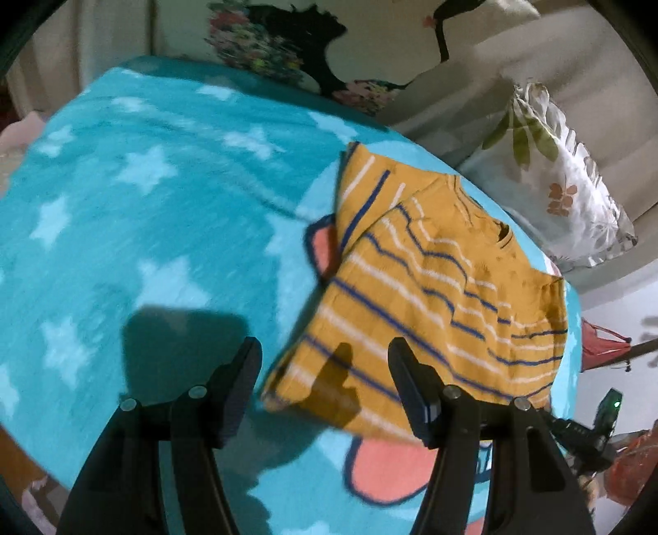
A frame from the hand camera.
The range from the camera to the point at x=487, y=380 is 0.178 m.
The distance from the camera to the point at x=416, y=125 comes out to 0.332 m.
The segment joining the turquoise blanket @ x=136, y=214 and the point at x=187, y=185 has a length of 0.049 m.
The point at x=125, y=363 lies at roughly 0.124 m from the camera.
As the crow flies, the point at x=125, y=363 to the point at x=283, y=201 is 0.176 m.
